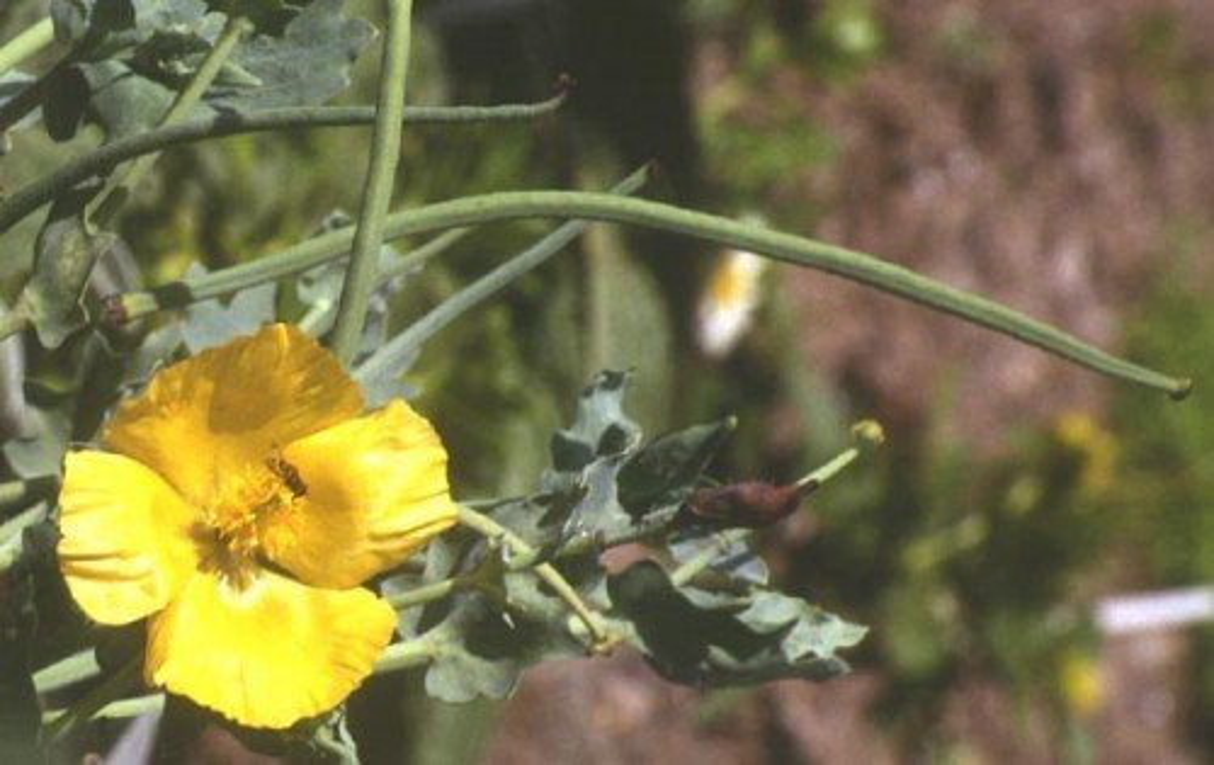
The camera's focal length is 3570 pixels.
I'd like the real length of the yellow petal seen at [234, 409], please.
0.042 metres
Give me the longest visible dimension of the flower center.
0.023 metres
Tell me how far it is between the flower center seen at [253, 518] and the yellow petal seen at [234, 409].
0.021 metres
